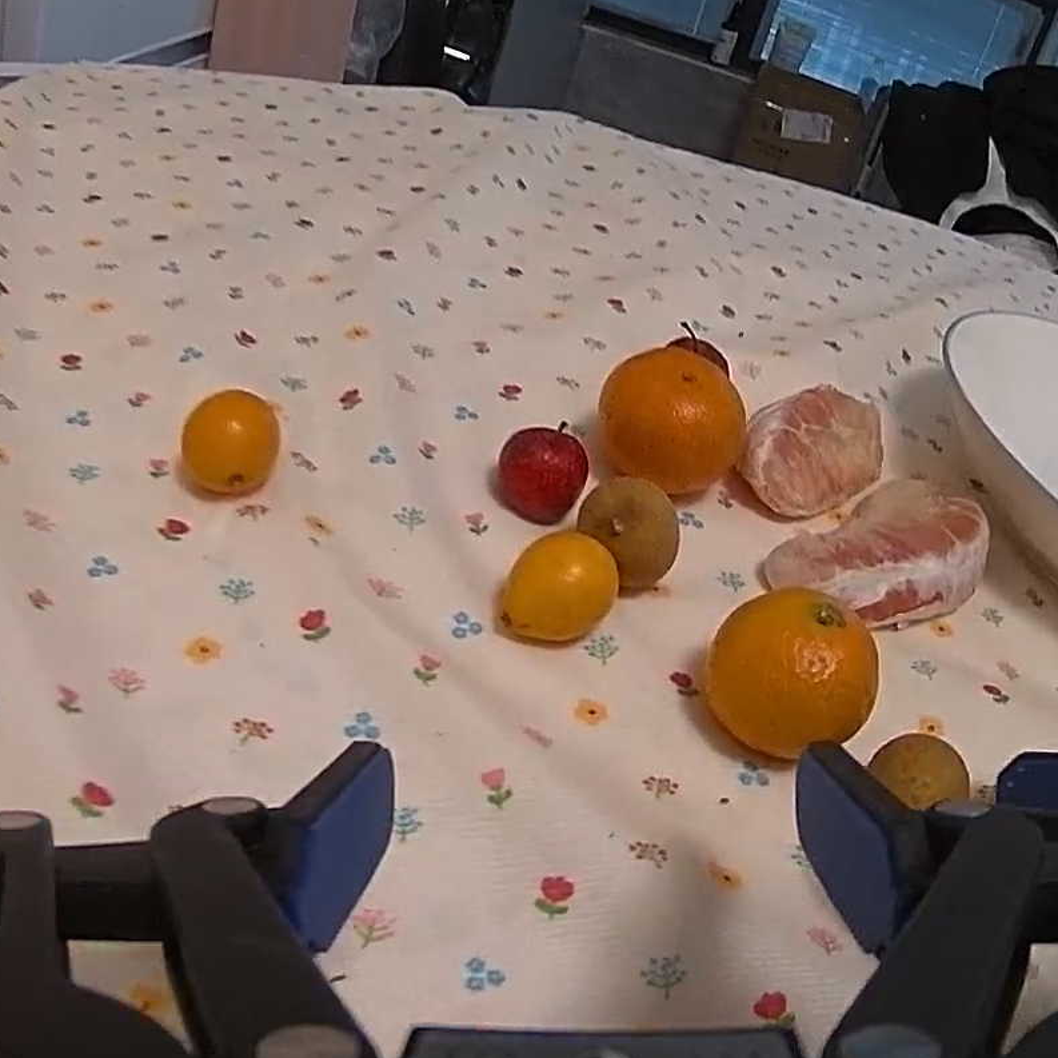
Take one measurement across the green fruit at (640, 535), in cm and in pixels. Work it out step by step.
Physical size ≈ 2.7 cm
Opposite edges: (601, 483), (667, 572)
Size in pixels = √((667 - 601)² + (572 - 483)²) = 111 px
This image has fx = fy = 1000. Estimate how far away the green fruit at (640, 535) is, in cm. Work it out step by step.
Depth = focal length × physical size / size in pixels = 1000 × 2.7 / 111 = 24.3 cm
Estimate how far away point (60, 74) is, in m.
0.431
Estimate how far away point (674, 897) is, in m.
0.184
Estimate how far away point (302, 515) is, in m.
0.238
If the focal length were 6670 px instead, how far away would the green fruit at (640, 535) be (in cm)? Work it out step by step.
Depth = focal length × physical size / size in pixels = 6670 × 2.7 / 111 = 162.2 cm
